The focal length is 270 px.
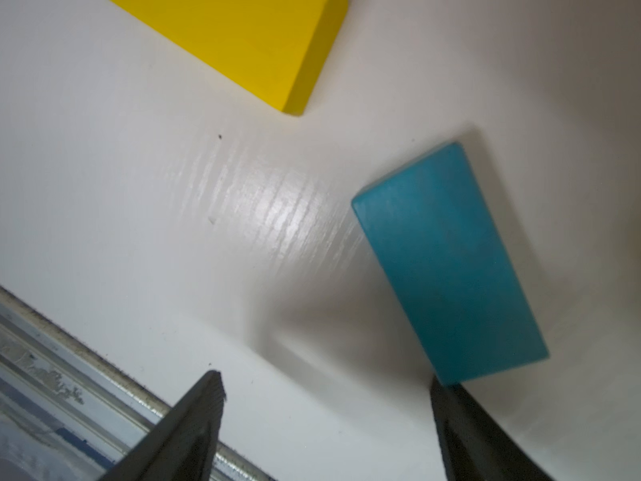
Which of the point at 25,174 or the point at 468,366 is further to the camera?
the point at 25,174

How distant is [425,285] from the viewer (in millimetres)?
79

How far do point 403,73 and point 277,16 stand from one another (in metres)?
0.035

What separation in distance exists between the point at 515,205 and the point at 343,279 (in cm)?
5.4

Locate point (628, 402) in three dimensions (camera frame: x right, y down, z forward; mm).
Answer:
(96, 47, 84)

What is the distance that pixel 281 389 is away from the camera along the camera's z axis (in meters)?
0.112

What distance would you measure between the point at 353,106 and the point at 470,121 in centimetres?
3.2

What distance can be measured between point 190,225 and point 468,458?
0.113 m

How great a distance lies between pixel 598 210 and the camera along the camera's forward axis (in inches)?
2.80

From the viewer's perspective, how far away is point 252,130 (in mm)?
83

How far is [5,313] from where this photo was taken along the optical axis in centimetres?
14.3

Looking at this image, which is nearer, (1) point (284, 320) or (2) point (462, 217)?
(2) point (462, 217)

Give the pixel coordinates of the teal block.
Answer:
[449,266]

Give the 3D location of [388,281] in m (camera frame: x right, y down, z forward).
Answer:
(0.020, 0.011, 0.081)

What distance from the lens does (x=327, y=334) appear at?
100 mm

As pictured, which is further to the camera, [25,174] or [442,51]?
[25,174]

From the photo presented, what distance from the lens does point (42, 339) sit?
142 millimetres

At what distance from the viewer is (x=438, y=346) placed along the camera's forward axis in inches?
3.30
